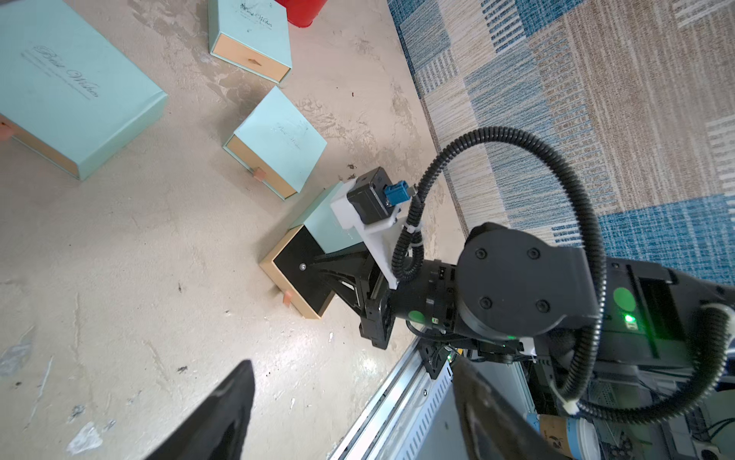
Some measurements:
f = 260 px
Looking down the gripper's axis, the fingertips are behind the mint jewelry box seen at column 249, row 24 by 31 cm.
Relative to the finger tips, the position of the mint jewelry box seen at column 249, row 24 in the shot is higher.
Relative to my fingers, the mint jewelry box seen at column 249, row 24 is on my left.
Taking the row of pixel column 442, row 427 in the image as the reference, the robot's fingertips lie above it.
